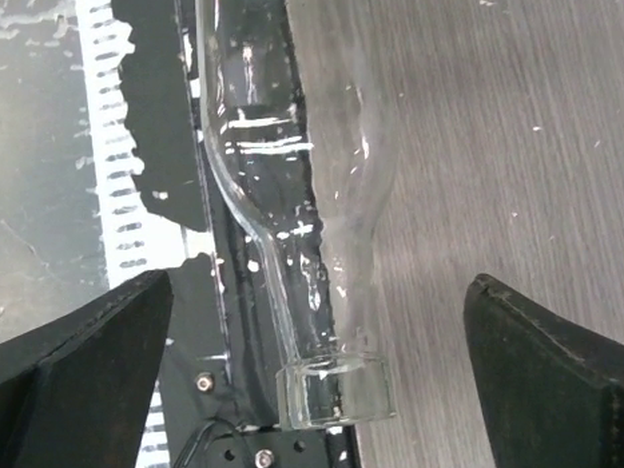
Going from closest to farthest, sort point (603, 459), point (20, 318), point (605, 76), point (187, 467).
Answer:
point (603, 459)
point (605, 76)
point (187, 467)
point (20, 318)

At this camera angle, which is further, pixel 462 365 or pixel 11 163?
pixel 11 163

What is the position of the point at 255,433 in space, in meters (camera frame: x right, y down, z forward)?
(-0.031, 0.112, 0.329)

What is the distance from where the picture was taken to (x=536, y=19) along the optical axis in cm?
31.9

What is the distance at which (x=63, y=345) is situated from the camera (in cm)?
9.6

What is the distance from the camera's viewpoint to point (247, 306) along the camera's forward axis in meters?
0.339

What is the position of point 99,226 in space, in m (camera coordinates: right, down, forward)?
(-0.130, -0.005, 0.356)

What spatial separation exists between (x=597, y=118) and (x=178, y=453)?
0.303 meters

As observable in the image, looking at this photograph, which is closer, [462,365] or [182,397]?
[462,365]

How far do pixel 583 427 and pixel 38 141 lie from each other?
36.6cm

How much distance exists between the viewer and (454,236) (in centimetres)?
32.1

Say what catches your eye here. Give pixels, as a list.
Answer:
- wine bottle (299,154)

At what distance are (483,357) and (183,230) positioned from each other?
24.6 cm

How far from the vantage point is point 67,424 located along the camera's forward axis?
0.093 metres

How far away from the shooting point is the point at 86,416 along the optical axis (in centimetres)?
10.0

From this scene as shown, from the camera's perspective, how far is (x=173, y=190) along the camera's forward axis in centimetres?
34.9

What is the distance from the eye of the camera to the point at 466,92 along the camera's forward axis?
32.4cm

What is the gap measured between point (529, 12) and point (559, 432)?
0.957ft
